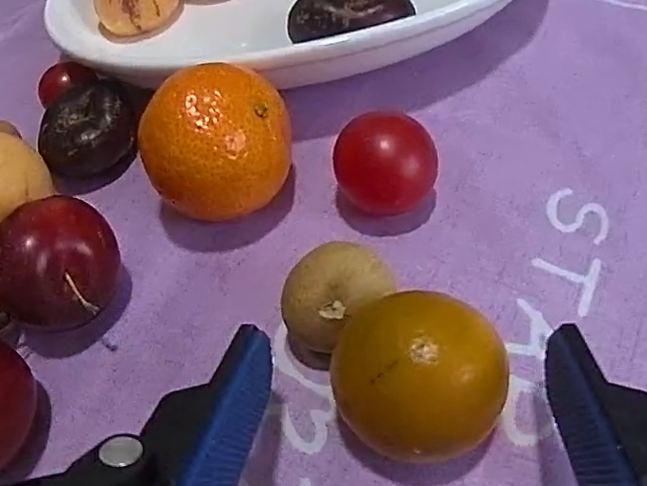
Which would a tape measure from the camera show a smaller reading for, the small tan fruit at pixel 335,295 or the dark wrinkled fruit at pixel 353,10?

The small tan fruit.

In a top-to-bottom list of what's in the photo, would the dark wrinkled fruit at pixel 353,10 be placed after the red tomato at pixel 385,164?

No.

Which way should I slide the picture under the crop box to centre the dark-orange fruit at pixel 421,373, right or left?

Left.

